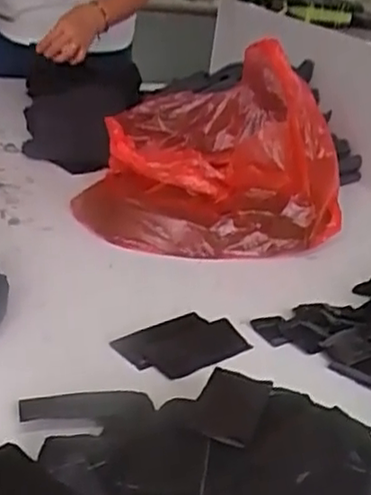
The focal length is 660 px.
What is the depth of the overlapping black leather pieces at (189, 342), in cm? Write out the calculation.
Opposite edges: (110, 342), (250, 347)
Actual size ≈ 14.8 cm
Size in pixels = sqrt((250 - 110)^2 + (347 - 342)^2) = 140 px
Distance = focal length * actual size / size in pixels = 660 * 14.8 / 140 = 69.8 cm
